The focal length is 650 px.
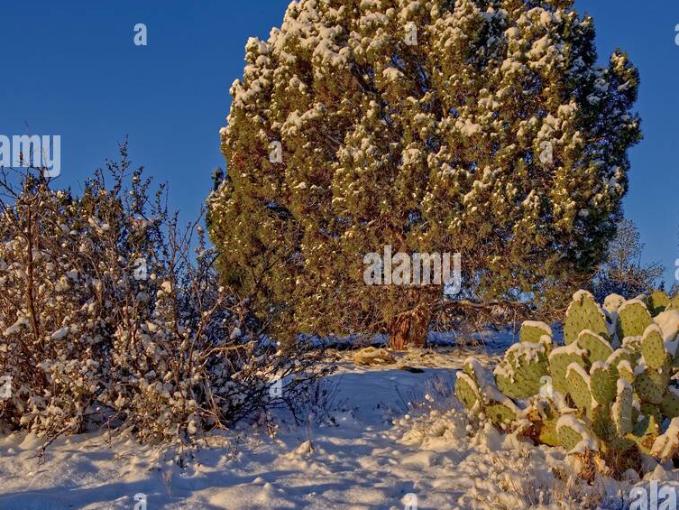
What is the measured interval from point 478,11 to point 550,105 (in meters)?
2.14

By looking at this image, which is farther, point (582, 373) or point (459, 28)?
point (459, 28)

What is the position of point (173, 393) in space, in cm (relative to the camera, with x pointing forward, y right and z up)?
(560, -139, -118)

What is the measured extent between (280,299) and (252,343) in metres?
7.74

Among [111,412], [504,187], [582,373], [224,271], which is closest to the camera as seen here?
[582,373]

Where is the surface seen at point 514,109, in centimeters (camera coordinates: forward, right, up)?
(1214, 331, 272)

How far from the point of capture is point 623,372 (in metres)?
4.56

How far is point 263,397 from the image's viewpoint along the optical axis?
21.0 ft

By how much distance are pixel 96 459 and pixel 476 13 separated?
32.8 feet

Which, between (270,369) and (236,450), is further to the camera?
(270,369)

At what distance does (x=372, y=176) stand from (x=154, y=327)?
7.12 metres

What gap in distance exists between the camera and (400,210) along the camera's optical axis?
12.3 m

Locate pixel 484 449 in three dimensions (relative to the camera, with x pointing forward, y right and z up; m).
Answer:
(5.17, 1.21, -1.61)

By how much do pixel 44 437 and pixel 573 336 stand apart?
449 cm

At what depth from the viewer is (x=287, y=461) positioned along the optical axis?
5.13 metres

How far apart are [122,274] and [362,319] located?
7.57 metres

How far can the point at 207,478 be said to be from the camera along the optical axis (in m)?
4.72

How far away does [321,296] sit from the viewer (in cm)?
1308

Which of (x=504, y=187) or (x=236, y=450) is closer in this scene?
(x=236, y=450)

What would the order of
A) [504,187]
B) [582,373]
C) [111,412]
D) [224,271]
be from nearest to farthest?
[582,373]
[111,412]
[504,187]
[224,271]

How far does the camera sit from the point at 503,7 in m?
13.0

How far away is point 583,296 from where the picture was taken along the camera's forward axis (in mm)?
5413

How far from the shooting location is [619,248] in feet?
80.6
